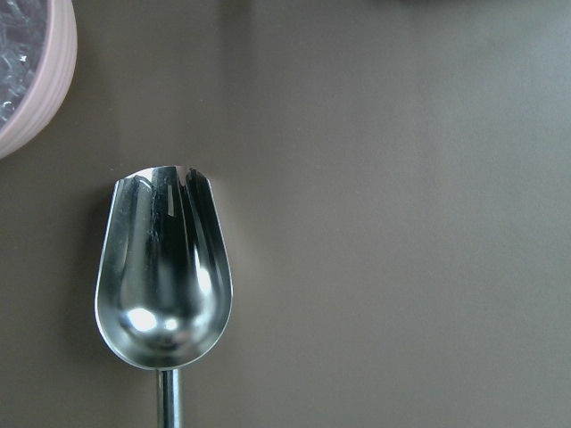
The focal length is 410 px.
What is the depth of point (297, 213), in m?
0.337
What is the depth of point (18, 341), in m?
0.336
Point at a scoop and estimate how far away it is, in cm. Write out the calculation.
Position in the image: (163, 294)
Edge pixels: (97, 287), (230, 305)
Size in pixels = sqrt((230 - 97)^2 + (305 - 287)^2) = 134 px
Real size: about 9.8 cm
Depth = focal length * real size / size in pixels = 410 * 9.8 / 134 = 30.0 cm
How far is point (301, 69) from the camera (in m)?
0.330
